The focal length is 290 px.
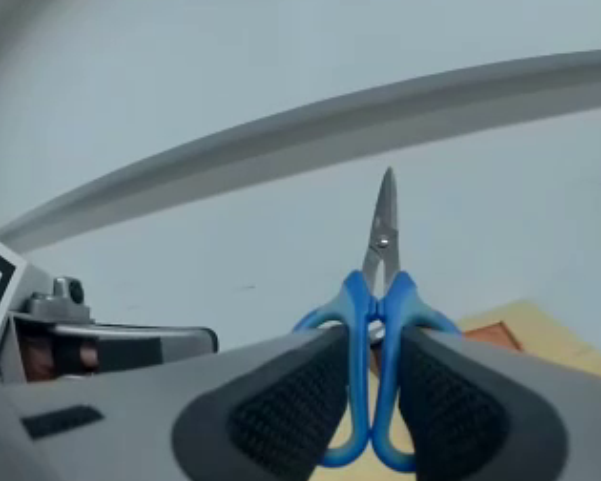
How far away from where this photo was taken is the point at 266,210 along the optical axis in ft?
3.391

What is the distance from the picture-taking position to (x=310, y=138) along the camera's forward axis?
37.73 inches

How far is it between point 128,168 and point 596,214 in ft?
5.726

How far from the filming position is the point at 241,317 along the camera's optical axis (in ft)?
3.641

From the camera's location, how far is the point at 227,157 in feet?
3.484

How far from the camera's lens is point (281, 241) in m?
1.027

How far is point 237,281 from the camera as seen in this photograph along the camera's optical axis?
1098 mm

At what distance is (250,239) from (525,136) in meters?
1.037

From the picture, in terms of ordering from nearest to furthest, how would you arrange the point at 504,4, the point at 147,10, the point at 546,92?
the point at 504,4 < the point at 546,92 < the point at 147,10

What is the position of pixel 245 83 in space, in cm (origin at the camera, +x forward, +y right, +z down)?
(84.1, -19.4, -48.6)

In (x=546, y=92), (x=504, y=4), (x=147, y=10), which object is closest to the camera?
(x=504, y=4)

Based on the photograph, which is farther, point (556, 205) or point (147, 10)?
point (147, 10)

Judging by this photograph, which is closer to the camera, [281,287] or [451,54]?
[451,54]

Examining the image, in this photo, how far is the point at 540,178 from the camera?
72.8 centimetres

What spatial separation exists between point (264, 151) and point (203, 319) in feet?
2.265

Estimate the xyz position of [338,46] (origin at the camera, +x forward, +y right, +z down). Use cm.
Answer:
(74.1, 9.2, -57.9)

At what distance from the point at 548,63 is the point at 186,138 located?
4.085ft

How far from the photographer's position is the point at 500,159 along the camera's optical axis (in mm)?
766

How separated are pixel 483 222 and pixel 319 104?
2.138 ft

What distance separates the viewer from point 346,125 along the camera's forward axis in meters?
0.915

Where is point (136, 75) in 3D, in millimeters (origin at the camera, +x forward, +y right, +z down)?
(982, -670, -599)

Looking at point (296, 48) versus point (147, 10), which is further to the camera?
point (147, 10)

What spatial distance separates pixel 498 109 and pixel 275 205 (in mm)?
852
